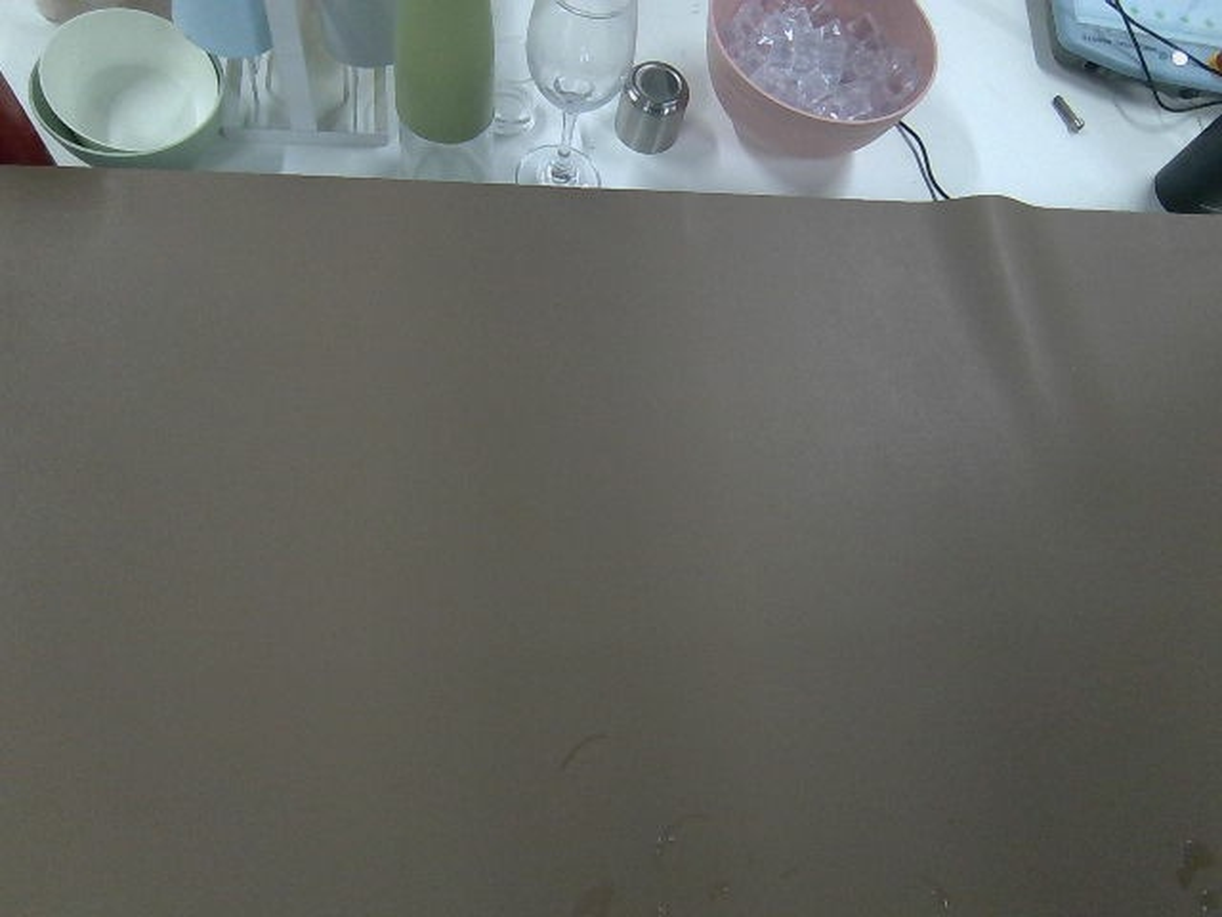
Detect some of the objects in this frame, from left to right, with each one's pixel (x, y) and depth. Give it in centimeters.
white bowl: [119, 79], 67.0 cm
green bowl: [184, 153], 66.2 cm
green bottle: [443, 48], 56.7 cm
clear wine glass: [579, 52], 60.3 cm
pink bowl: [762, 121], 73.1 cm
black cylinder: [1192, 182], 82.4 cm

